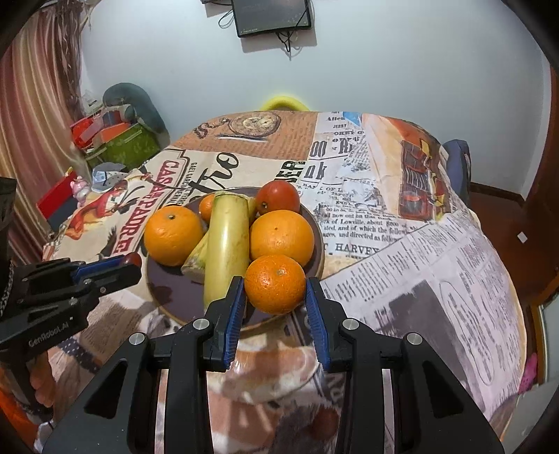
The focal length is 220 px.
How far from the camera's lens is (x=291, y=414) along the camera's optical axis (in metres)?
0.123

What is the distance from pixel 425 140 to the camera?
14.54 inches

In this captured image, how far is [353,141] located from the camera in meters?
0.381

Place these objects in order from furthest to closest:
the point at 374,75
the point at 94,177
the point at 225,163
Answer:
the point at 374,75, the point at 94,177, the point at 225,163

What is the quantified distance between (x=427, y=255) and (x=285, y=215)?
16.2 cm

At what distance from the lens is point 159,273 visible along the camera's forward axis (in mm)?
208

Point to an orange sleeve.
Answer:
(11, 412)

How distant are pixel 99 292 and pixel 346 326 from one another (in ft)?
0.490

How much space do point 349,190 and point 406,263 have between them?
0.151 metres

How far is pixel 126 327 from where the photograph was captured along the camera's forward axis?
174 mm

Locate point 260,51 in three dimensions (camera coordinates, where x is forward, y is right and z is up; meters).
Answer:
(0.887, -0.069, 0.993)

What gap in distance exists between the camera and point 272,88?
1.043 metres

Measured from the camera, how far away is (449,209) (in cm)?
24.0

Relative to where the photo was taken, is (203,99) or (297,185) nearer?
(297,185)

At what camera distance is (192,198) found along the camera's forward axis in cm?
33.2

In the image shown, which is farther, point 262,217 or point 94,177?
point 94,177

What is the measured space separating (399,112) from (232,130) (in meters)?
1.048

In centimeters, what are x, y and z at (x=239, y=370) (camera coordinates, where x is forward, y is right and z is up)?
(13.6, -2.5, -10.3)
